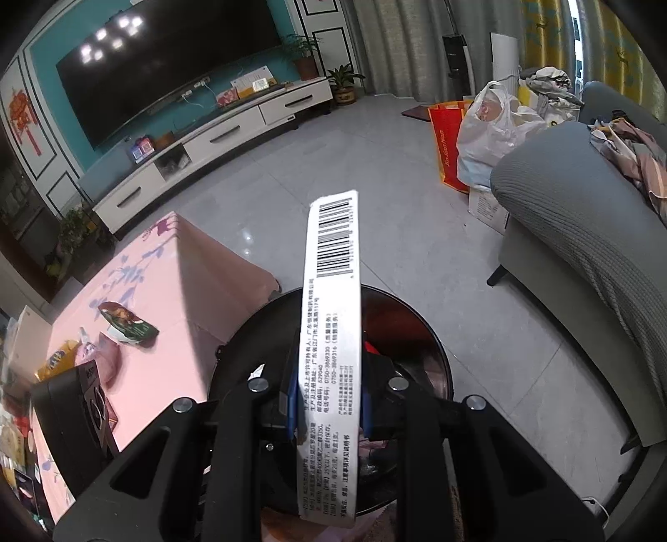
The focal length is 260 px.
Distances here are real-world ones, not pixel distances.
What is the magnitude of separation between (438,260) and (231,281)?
1.971 ft

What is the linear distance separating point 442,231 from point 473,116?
40.6 centimetres

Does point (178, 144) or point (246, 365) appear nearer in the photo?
point (246, 365)

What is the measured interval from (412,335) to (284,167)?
1360 millimetres

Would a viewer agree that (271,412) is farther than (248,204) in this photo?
No

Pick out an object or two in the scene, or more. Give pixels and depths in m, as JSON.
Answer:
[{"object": "pink tabletop", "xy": [167, 292], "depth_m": 0.326}, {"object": "black bin", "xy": [434, 346], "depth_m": 0.196}, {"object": "white box", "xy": [332, 334], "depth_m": 0.085}]

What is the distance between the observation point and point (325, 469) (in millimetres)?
70

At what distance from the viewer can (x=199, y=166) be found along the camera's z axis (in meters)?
1.553

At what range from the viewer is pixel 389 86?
186.1 cm

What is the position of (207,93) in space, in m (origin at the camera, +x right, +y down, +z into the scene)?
(-0.937, -1.354, 1.435)

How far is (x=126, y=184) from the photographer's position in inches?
50.91

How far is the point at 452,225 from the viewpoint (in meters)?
0.825

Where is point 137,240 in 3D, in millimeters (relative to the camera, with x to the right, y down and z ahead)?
(-445, -70, 465)

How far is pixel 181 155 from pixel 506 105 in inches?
73.49

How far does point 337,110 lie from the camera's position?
6.152 feet

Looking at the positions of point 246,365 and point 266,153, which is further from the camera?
point 266,153

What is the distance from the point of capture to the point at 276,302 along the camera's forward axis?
0.262 meters

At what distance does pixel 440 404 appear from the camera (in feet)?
0.232
